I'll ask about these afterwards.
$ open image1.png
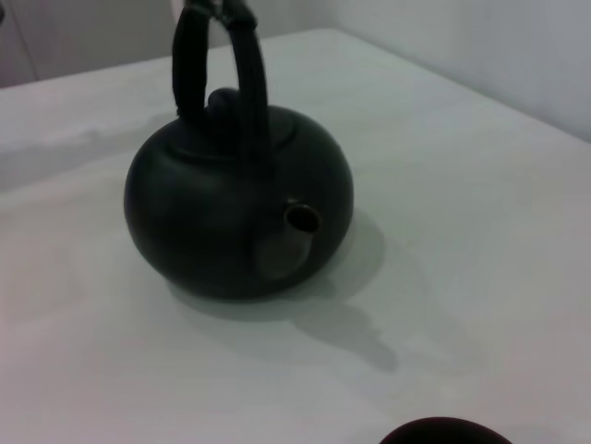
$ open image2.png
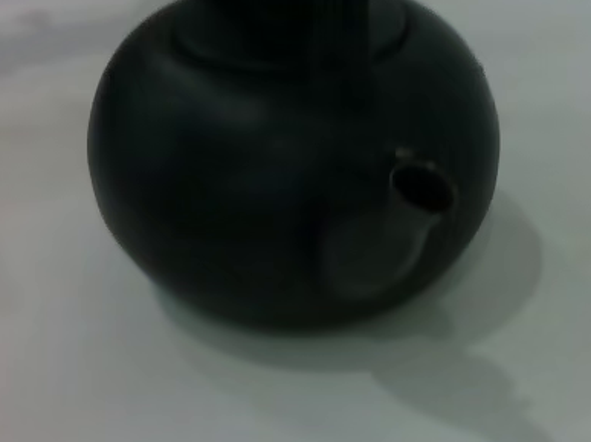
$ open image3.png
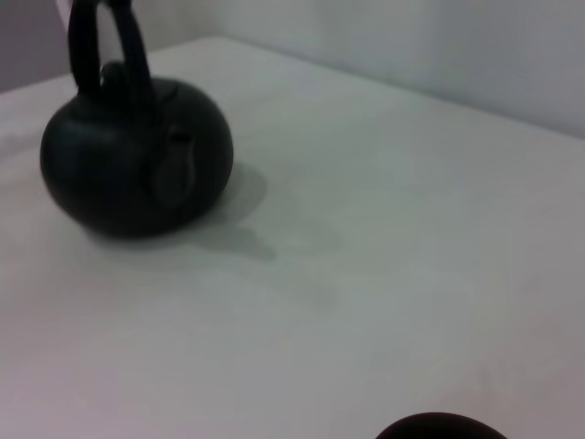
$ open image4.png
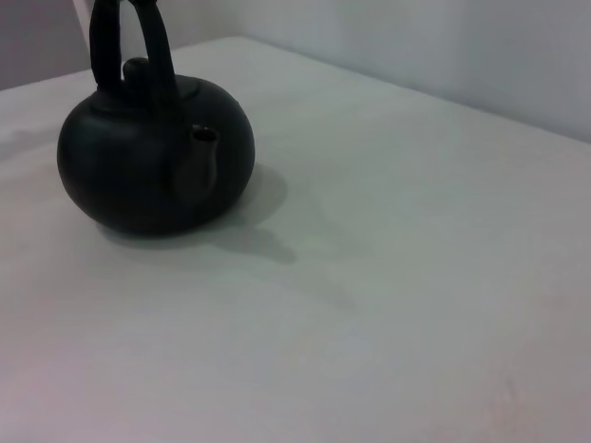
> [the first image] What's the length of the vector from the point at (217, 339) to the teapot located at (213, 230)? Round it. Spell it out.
six centimetres
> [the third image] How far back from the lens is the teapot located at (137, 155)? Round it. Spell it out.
thirty-four centimetres
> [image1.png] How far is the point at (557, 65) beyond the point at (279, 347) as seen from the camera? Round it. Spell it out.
sixteen centimetres
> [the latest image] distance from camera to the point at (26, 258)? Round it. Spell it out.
thirty-nine centimetres
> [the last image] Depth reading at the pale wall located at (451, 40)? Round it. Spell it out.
fifty-two centimetres
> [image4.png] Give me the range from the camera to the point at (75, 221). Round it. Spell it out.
forty-three centimetres
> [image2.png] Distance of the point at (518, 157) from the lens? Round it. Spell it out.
thirty-eight centimetres
